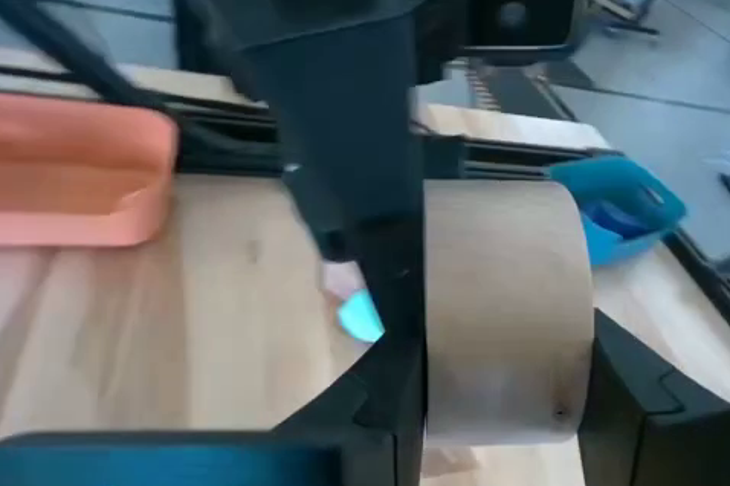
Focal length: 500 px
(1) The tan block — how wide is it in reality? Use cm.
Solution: 3.0cm
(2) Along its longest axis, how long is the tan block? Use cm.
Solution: 5.2cm
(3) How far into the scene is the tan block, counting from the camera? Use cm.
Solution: 8.9cm
